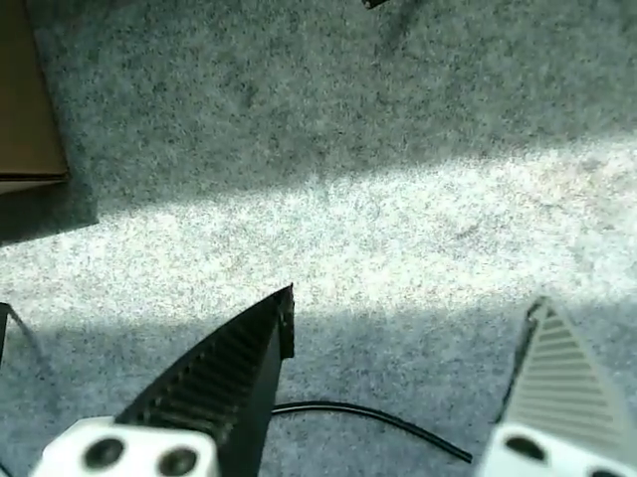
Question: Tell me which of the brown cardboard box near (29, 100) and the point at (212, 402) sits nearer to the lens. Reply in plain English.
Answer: Between the point at (212, 402) and the brown cardboard box near (29, 100), the nearer to the camera turns out to be the point at (212, 402).

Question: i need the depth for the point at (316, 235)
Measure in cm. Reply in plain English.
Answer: Seen from the camera, the point at (316, 235) lies at a depth of 19.1 cm.

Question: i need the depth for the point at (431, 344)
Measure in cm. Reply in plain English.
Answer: The point at (431, 344) lies at roughly 19.1 cm from the camera.

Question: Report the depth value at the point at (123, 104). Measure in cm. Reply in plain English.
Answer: The z-distance from the camera to the point at (123, 104) is 19.3 cm.

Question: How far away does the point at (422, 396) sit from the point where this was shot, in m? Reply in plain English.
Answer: The point at (422, 396) is at a depth of 0.196 m.

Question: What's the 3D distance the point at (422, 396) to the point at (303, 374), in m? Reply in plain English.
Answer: The straight-line distance between the point at (422, 396) and the point at (303, 374) is 0.053 m.

